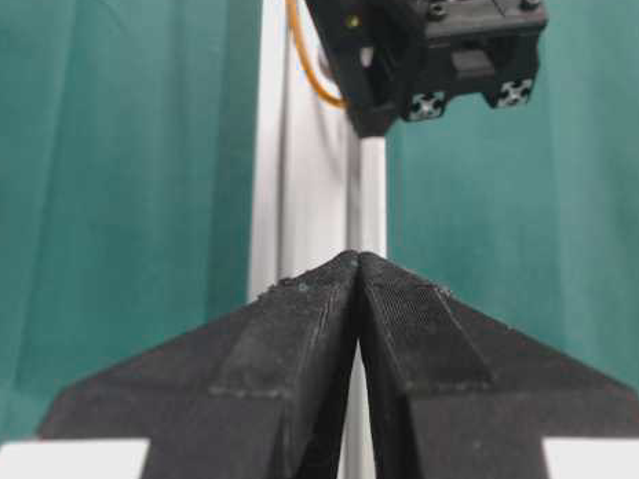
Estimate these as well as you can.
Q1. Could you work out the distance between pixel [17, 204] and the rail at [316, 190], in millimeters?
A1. About 140 mm apart.

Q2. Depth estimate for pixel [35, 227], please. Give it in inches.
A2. Looks like 16.1 in.

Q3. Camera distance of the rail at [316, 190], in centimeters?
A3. Maybe 40.8 cm.

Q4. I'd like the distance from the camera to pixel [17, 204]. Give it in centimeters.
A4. 41.4 cm from the camera.

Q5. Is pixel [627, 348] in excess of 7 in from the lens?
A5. yes

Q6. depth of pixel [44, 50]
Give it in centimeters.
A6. Pixel [44, 50] sits about 45.0 cm away.

